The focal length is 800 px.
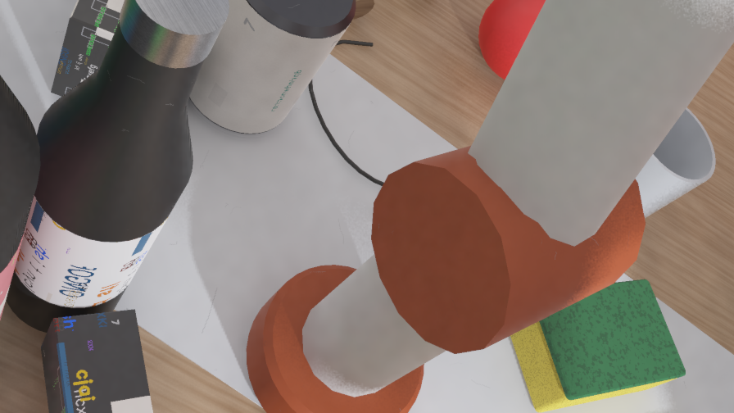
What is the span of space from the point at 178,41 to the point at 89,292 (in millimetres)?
169

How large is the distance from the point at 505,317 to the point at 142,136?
0.466 feet

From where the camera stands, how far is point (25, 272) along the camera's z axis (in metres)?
0.362

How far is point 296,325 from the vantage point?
43.2 cm

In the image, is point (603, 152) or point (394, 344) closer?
point (603, 152)

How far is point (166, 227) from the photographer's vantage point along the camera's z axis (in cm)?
46.3

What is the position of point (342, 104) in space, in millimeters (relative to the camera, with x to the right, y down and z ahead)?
(-17, -73, 569)

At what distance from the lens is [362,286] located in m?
0.374

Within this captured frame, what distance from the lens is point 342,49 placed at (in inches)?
23.42

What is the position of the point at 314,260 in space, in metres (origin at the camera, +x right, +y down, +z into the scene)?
(-0.032, 0.034, 0.498)

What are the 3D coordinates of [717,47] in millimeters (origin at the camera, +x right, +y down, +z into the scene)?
(104, -47, 237)

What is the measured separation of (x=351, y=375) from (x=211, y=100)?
0.195 m

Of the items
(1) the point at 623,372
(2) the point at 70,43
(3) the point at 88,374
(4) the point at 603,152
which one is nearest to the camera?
(4) the point at 603,152

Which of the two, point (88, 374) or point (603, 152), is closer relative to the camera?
point (603, 152)

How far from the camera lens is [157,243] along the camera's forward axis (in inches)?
17.93

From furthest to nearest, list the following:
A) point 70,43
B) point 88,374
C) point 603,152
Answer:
point 70,43 → point 88,374 → point 603,152

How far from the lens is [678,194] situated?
59.5 centimetres

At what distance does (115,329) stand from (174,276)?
0.076 meters

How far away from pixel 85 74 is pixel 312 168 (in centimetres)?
15.4

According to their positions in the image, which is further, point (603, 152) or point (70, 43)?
point (70, 43)

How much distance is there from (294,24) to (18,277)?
0.619 feet

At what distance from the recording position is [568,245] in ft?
0.963

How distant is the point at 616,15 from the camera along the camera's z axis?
23.3cm
